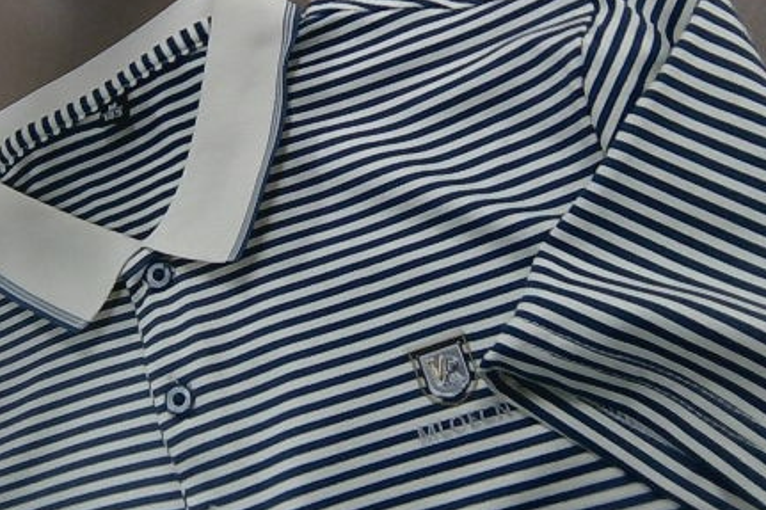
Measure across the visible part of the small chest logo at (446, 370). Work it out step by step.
Actual size: about 2.0 cm
Endpoints: (437, 345), (458, 402)
Apparent size = sqrt((458 - 437)^2 + (402 - 345)^2) = 61 px
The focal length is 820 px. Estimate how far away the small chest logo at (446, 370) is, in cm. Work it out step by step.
Distance = focal length * actual size / apparent size = 820 * 2.0 / 61 = 26.9 cm
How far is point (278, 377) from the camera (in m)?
0.298
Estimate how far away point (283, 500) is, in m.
0.282
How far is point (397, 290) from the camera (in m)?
0.295
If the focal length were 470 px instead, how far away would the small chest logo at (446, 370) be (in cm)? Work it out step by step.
Distance = focal length * actual size / apparent size = 470 * 2.0 / 61 = 15.4 cm
